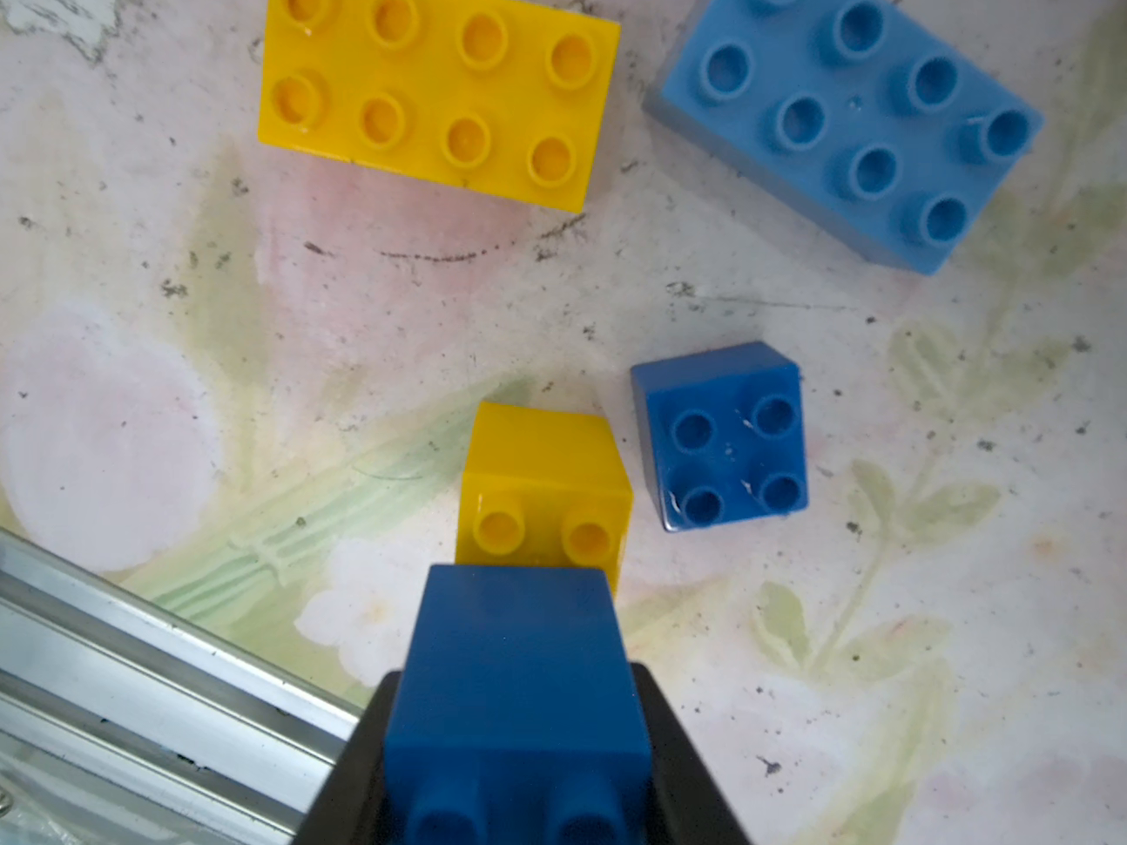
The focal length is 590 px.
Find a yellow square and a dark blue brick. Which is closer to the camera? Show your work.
Yellow square: at (543, 480), depth: about 10.8 cm
Dark blue brick: at (514, 669), depth: about 8.2 cm
Compare the depths: 8.2 < 10.8
Closer to the camera: dark blue brick
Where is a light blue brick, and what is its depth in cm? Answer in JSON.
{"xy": [844, 91], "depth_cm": 10.7}
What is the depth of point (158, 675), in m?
0.168
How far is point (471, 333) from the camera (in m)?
0.139
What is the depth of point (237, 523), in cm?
15.5
